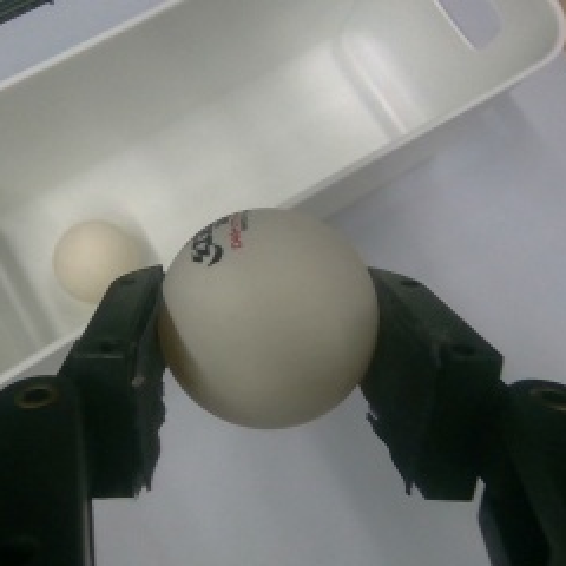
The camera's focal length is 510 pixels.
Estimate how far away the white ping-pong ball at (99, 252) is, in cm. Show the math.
True size: about 3.5 cm
Edge pixels: (62, 282), (123, 234)
Size in the image = sqrt((123 - 62)^2 + (282 - 234)^2) = 78 px
Distance = focal length * true size / size in the image = 510 * 3.5 / 78 = 22.9 cm
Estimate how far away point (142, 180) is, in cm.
27.6
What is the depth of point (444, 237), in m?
0.277
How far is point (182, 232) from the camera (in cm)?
27.2
